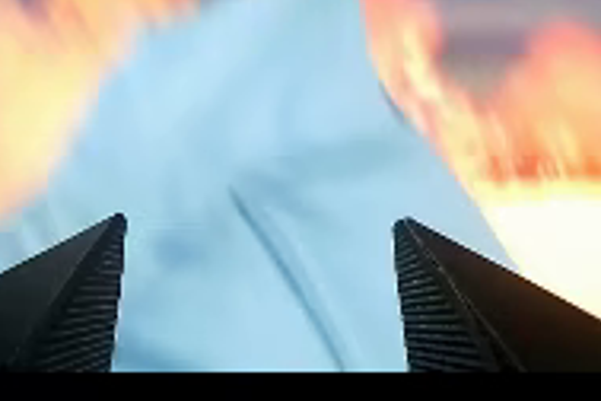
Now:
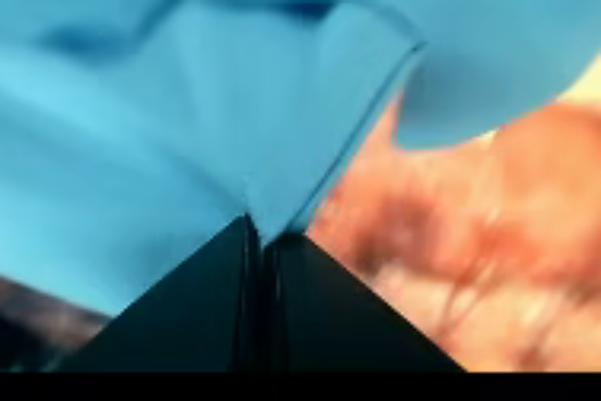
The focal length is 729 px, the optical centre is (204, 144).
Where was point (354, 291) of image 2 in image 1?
on the gripper
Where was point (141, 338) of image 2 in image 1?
on the gripper
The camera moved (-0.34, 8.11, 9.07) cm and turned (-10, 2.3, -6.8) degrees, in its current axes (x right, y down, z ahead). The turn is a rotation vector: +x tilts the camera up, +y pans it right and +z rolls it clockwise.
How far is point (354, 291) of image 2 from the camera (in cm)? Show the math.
Match in image 1: it moves with the camera, so can't triangulate
Estimated depth ≈ 13.2 cm
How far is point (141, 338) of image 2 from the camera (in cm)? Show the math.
Match in image 1: it moves with the camera, so can't triangulate
Estimated depth ≈ 11.2 cm
